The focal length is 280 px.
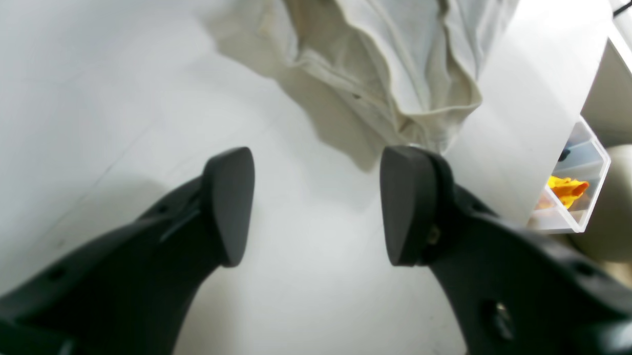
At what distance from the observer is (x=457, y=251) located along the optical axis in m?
0.08

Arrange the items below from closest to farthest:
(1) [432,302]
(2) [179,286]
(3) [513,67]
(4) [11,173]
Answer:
(2) [179,286] < (4) [11,173] < (1) [432,302] < (3) [513,67]

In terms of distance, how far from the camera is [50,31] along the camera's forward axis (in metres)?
0.17

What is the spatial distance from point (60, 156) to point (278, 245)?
12.9 cm

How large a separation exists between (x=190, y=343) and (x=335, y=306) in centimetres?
8.5

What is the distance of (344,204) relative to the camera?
197 millimetres

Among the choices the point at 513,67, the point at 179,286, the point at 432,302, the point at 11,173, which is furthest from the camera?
the point at 513,67

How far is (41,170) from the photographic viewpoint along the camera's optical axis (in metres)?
0.15

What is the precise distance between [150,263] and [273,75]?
166 millimetres

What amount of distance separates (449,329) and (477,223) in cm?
17.5

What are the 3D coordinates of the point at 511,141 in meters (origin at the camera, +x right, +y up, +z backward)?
(0.198, 0.036, -0.275)

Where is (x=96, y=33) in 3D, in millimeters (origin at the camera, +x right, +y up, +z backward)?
(-133, 88, -173)

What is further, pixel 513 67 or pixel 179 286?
pixel 513 67

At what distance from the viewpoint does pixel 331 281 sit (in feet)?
0.59

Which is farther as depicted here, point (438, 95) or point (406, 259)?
point (438, 95)

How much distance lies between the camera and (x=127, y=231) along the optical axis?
66 millimetres

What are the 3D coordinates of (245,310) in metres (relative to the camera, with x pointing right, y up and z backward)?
(-0.041, -0.078, -0.162)

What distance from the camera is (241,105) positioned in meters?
0.19

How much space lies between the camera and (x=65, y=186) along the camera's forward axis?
15.0 centimetres

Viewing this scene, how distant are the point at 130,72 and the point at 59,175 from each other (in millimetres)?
71

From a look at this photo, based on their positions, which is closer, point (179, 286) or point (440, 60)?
point (179, 286)

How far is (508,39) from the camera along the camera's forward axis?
0.32 meters

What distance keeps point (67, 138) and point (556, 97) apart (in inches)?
18.08
